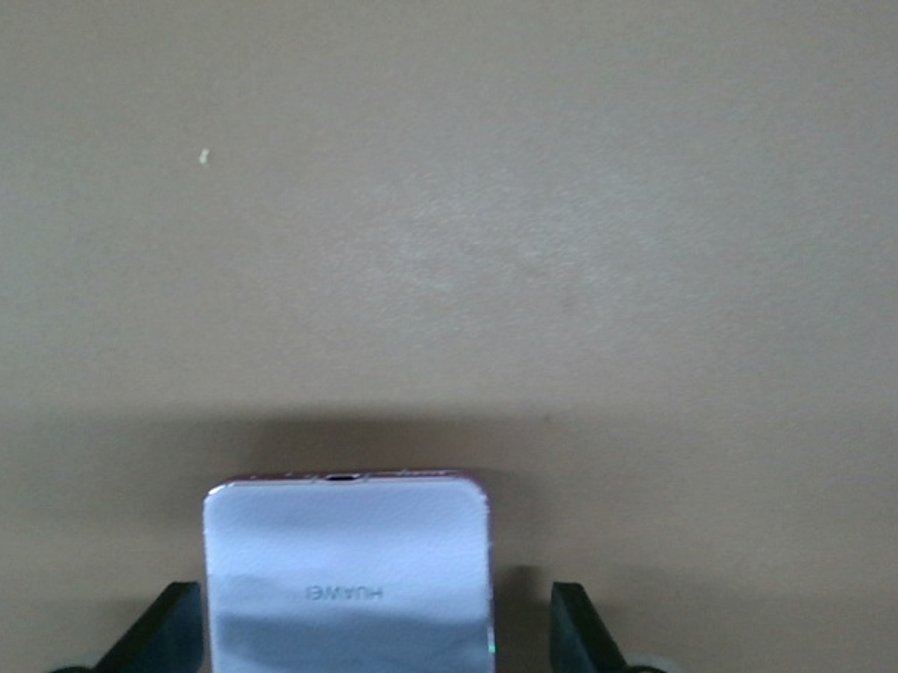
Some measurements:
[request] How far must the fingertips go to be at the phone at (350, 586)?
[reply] 1.6 cm
